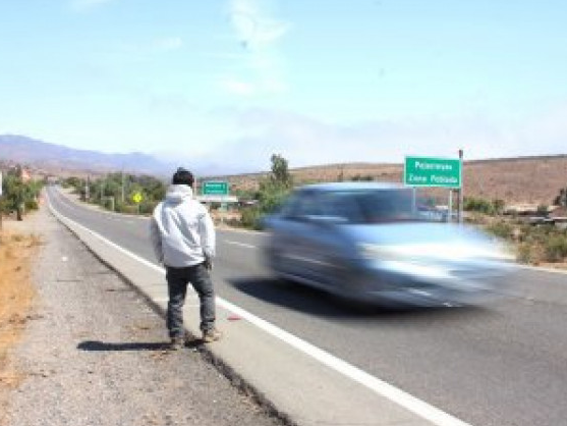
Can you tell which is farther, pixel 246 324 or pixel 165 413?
pixel 246 324

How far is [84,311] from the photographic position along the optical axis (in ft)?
35.9

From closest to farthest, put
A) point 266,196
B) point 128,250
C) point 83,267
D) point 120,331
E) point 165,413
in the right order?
1. point 165,413
2. point 120,331
3. point 83,267
4. point 128,250
5. point 266,196

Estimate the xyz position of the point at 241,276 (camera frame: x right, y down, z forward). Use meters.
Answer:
(-0.81, 1.24, 15.78)

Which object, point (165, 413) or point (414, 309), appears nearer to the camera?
point (165, 413)

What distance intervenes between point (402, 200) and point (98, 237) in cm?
2251

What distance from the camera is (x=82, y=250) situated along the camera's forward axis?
2509cm

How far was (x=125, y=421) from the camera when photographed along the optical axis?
220 inches

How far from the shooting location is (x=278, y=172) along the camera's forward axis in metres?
53.5

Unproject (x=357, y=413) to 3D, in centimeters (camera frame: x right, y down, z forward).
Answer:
(53, 142, 571)

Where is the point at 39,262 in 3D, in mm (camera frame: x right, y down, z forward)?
(-6142, 1244, 20628)

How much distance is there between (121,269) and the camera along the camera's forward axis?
16950mm

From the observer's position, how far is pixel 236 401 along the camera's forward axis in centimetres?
610

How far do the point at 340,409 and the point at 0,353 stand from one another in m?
3.78

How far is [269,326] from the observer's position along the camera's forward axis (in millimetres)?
9521

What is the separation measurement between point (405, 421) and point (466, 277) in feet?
15.5

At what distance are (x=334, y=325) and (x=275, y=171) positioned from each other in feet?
144

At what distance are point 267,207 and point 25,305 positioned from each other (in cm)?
3766

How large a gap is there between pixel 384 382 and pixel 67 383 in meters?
2.60

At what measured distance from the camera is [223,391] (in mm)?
6379

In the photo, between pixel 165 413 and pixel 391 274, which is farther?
pixel 391 274

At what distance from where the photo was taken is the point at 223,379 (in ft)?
22.3

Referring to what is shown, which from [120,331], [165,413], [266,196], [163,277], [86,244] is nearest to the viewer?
[165,413]
